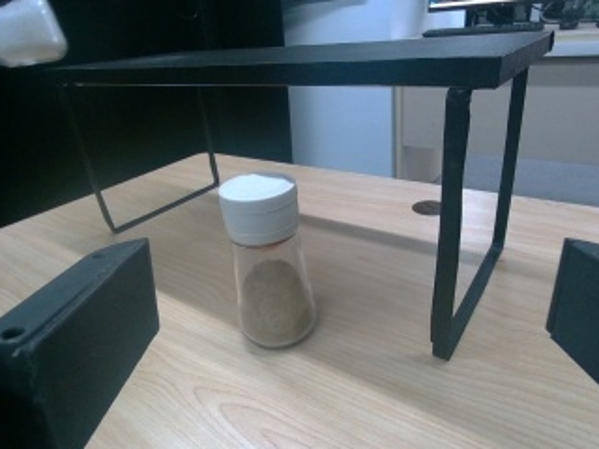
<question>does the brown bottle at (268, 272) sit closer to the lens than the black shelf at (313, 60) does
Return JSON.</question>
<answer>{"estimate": false}</answer>
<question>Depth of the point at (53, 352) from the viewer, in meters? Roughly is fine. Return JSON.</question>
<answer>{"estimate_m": 0.06}</answer>
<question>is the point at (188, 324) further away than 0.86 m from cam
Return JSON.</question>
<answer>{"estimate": false}</answer>
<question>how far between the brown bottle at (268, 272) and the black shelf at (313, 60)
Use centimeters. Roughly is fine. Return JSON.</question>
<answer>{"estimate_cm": 18}</answer>
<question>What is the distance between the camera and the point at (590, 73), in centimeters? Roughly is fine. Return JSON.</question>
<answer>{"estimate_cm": 145}</answer>
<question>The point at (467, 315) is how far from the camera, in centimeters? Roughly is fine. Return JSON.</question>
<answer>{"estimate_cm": 41}</answer>
